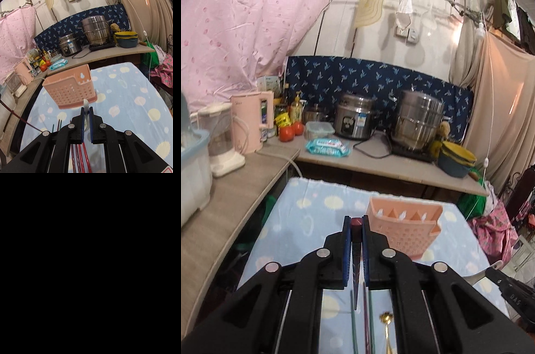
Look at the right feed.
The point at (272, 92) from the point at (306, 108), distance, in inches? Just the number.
22.0

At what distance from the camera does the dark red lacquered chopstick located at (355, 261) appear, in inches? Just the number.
4.5

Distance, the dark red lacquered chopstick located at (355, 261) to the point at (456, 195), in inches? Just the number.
39.2

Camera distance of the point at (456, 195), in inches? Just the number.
35.5

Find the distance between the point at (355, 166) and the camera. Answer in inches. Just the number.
27.7

